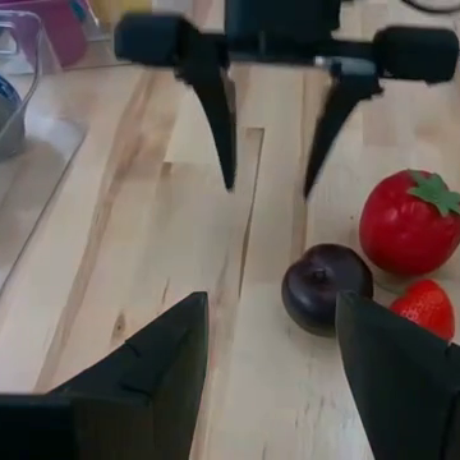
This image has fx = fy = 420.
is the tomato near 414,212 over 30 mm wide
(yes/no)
yes

